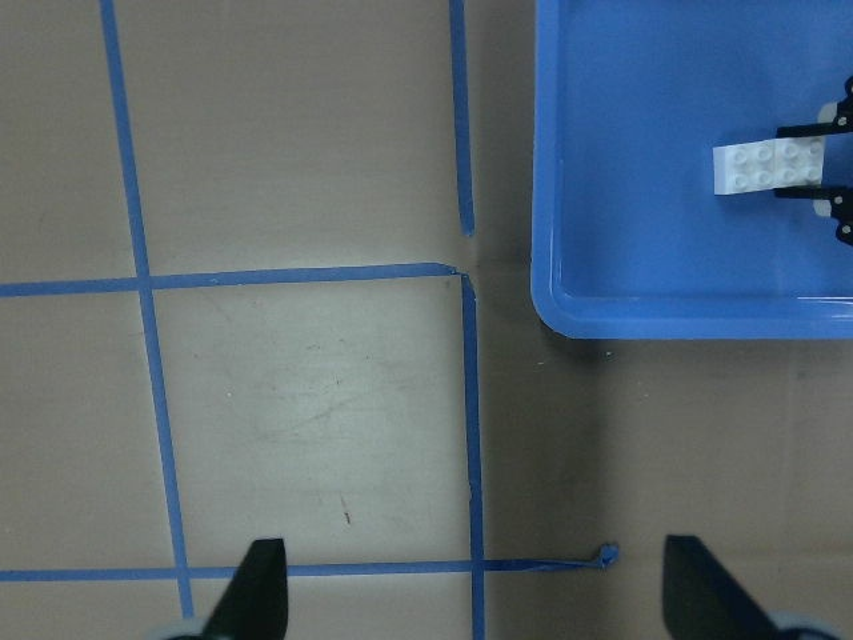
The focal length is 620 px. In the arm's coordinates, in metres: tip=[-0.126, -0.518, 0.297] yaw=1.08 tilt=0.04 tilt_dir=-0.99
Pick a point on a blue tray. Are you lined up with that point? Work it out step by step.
Blue tray: at (647, 83)
Spot straight below the gripper: (456, 340)
Gap right in the image ≈ 0.135 m
Gap up in the image ≈ 0.179 m
Image right, in the arm's axes = (cos(yaw), sin(yaw)) = (cos(1.08), sin(1.08)) = (0.471, 0.882)
Image up, in the arm's axes = (-sin(yaw), cos(yaw)) = (-0.882, 0.471)
Move = gap right * image right + gap up * image up = 0.135 * (0.471, 0.882) + 0.179 * (-0.882, 0.471) = (-0.094, 0.203) m
New position = tip + move = (-0.126, -0.518) + (-0.094, 0.203) = (-0.220, -0.315) m
Length of the move = sqrt((-0.094)^2 + 0.203^2) = 0.224 m
Lined up (within 0.02 m)? 0.224 >= 0.02, so no
